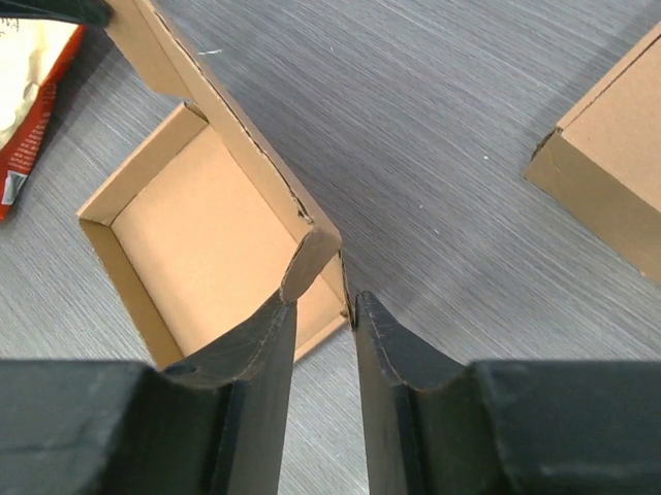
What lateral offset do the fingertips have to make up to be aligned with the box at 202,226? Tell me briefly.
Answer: For the box at 202,226: 101 mm to the left.
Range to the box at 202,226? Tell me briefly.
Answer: Roughly 322 mm.
